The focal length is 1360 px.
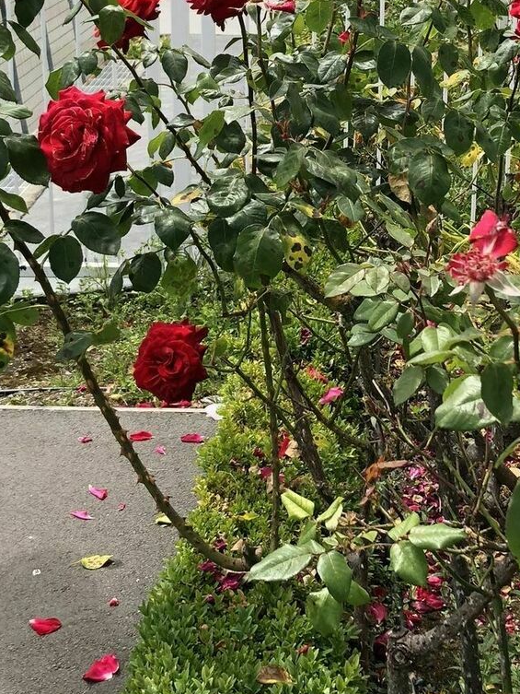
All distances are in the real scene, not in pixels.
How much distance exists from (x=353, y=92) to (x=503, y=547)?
1092mm

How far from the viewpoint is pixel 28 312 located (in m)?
2.84

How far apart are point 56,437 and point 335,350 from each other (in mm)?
1554

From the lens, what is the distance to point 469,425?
1579 millimetres

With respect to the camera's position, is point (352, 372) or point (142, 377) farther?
point (352, 372)

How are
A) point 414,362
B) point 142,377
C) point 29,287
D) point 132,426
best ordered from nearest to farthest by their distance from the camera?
point 414,362
point 142,377
point 132,426
point 29,287

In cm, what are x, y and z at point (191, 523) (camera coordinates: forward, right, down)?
(376, -18, 47)

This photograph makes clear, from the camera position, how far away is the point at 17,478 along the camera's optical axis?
180 inches

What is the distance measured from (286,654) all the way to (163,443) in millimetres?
1870

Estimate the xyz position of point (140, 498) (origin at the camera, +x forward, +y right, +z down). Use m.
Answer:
(4.38, -0.37, 0.47)

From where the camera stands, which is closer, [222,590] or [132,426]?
[222,590]

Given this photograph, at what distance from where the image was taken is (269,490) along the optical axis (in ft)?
12.5

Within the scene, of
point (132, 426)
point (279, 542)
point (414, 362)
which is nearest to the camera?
point (414, 362)

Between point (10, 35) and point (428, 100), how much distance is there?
0.90 meters

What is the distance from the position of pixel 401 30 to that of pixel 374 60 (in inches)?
3.7

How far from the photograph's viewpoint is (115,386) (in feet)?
17.3

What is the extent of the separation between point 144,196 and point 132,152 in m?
5.63

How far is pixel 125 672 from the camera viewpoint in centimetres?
347

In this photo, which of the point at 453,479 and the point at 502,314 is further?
the point at 453,479

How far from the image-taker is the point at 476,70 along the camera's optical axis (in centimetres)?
326

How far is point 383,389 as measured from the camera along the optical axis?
3070 mm

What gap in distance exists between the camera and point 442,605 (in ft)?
11.8

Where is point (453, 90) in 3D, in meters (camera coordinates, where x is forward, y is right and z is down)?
(3.89, 0.56, -0.74)
